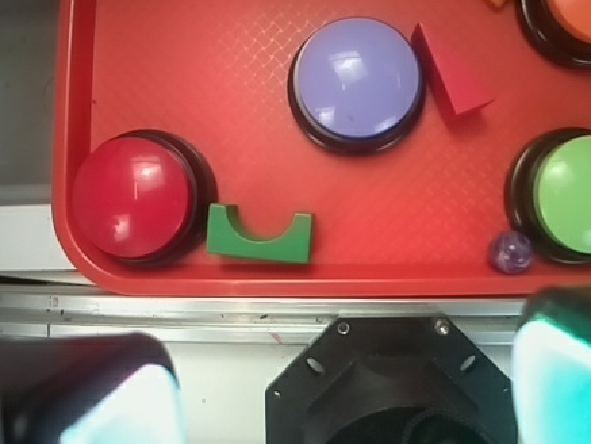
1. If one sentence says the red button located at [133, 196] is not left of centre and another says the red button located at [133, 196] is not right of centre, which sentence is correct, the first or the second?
the second
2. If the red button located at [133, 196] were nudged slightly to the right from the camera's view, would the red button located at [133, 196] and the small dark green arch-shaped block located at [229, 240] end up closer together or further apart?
closer together
